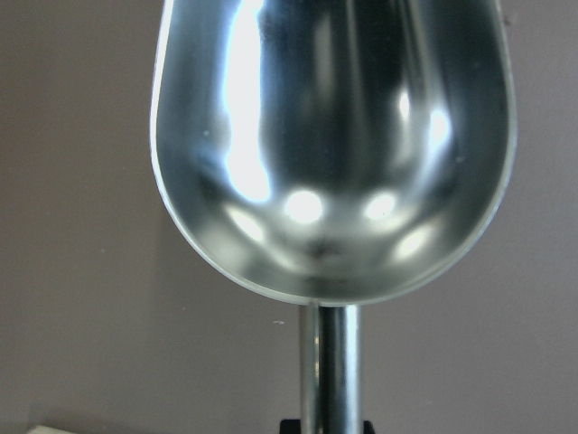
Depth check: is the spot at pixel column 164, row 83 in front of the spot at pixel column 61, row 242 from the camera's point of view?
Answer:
Yes.
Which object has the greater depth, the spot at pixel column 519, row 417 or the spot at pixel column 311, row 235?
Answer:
The spot at pixel column 519, row 417.
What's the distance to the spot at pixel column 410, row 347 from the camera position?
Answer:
0.23 meters.
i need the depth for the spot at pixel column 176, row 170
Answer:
0.11 meters.
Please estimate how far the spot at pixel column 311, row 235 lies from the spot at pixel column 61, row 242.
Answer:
0.17 meters.
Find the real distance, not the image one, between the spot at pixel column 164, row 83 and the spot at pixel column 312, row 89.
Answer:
0.04 meters.
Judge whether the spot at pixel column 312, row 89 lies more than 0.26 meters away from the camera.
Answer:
No.
